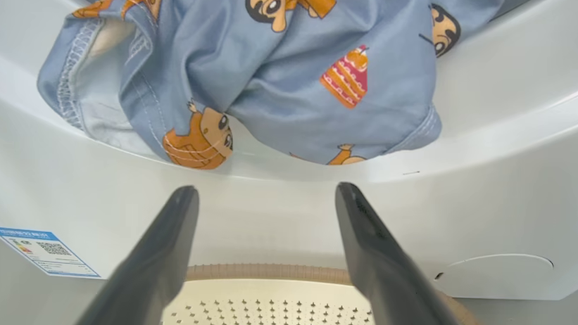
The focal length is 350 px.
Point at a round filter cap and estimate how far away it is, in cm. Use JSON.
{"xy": [495, 276], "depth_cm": 32.9}
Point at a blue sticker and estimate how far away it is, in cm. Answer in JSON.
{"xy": [44, 250], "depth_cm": 34.8}
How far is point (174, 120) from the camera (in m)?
0.167
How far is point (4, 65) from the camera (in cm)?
19.6
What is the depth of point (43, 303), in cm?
41.7
